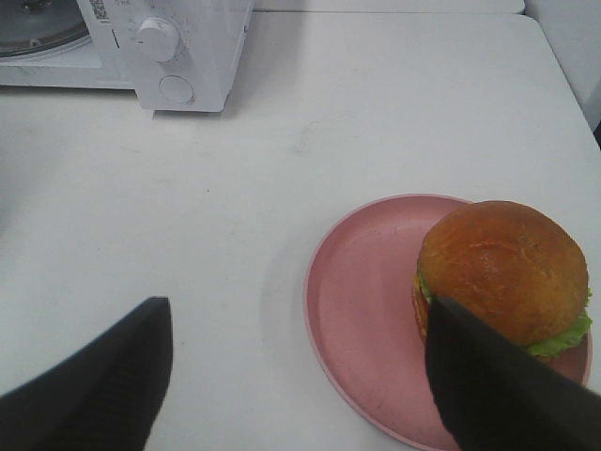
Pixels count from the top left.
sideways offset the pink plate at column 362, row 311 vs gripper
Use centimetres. right: 5.3
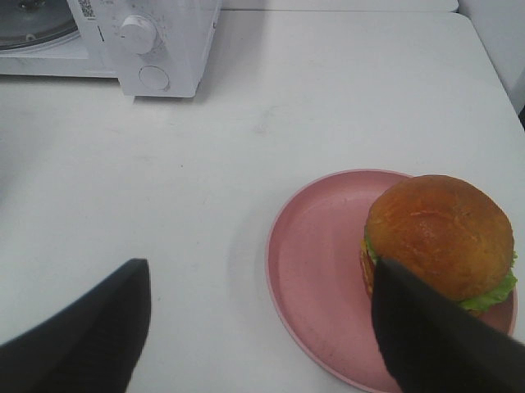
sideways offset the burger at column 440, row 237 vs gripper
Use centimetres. right: 12.8
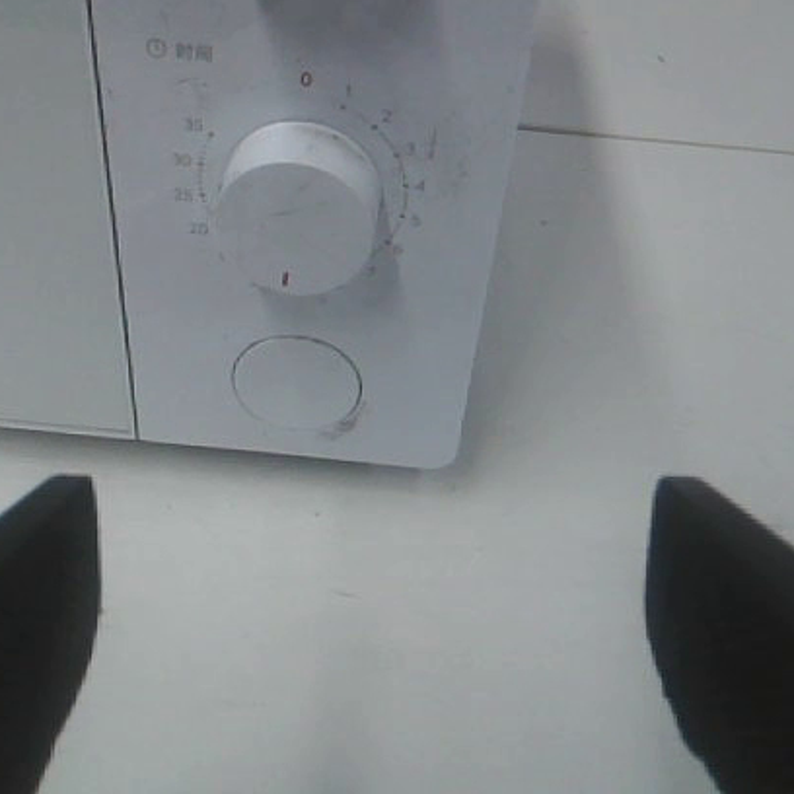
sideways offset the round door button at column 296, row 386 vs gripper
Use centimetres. left: 1.9
